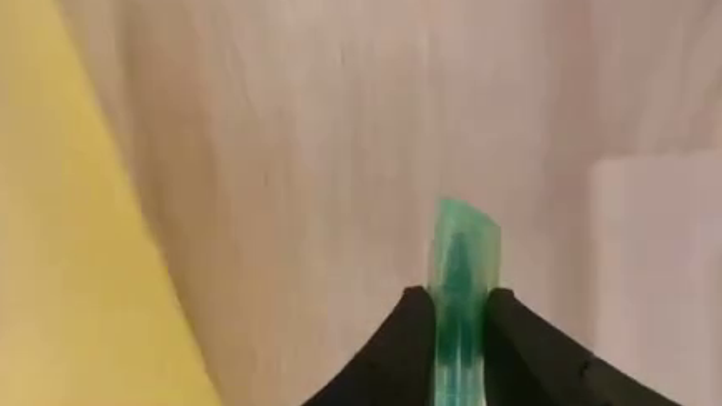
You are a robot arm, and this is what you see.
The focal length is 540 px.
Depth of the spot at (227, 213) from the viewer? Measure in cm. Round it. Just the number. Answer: 17
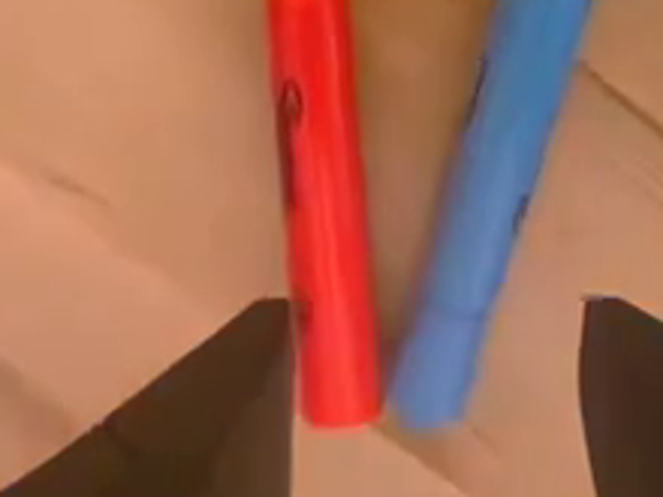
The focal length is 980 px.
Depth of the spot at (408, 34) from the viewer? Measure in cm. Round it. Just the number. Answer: 20
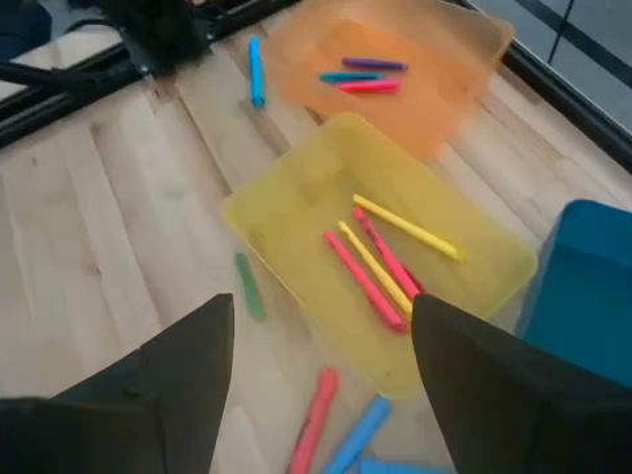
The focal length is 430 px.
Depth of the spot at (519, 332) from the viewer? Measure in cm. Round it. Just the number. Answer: 39
